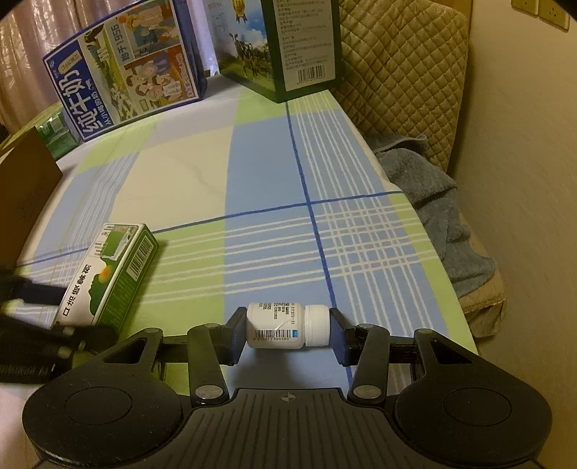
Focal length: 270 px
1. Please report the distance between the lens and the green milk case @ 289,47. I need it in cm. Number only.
29.8
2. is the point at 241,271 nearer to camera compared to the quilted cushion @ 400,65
Yes.
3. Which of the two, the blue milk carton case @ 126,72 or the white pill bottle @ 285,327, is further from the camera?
blue milk carton case
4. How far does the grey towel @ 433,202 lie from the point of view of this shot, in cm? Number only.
52.6
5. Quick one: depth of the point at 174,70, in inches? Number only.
13.9
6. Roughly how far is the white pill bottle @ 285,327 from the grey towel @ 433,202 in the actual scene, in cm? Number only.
52.5
